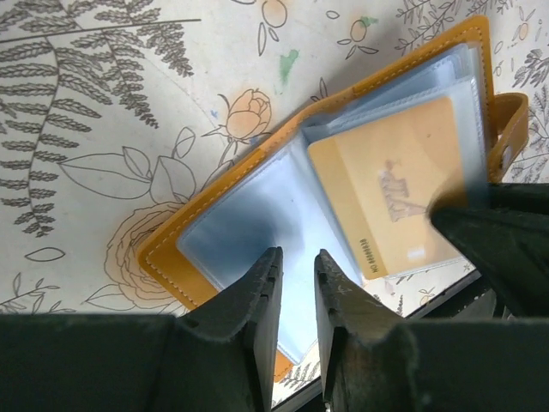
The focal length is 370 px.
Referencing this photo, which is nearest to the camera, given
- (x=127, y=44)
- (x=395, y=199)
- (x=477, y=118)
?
(x=127, y=44)

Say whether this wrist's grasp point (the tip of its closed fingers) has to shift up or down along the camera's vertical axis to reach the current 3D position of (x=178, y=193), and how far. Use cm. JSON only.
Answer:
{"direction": "up", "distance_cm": 2.5}

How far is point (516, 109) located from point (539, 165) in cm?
16.8

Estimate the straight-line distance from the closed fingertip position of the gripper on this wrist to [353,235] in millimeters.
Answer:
33

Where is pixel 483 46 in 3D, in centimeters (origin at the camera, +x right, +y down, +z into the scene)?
(8.3, -6.3, 14.1)

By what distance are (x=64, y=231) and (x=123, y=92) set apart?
1.75 inches

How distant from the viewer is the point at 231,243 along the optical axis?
0.140 m

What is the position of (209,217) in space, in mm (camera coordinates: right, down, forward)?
(-23, 4, 133)

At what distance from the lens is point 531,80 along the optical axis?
22.7 centimetres

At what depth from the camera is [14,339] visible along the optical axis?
0.034 meters

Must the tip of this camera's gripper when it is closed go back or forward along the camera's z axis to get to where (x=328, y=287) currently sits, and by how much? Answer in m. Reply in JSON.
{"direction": "back", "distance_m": 0.050}

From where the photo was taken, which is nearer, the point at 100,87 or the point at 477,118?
the point at 100,87

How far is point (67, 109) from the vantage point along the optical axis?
0.104 metres

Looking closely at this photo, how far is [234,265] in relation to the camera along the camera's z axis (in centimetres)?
14.4

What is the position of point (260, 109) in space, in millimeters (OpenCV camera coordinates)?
(-5, -35, 134)

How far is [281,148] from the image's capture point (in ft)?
0.454

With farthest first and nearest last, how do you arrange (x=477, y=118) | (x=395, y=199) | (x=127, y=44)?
(x=395, y=199)
(x=477, y=118)
(x=127, y=44)

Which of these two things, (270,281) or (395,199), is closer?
(270,281)

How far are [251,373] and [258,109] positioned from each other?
0.301 feet

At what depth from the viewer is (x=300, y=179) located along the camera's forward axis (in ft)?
0.481

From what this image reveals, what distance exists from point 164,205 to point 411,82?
0.100m

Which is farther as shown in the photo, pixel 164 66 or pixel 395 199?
pixel 395 199

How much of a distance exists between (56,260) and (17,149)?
0.034 m

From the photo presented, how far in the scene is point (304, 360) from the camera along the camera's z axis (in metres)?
0.196

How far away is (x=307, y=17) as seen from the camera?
0.431 feet

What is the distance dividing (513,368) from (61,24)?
116mm

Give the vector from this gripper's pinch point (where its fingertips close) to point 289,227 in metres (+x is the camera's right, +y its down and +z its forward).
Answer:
(-0.003, -0.012, 0.002)
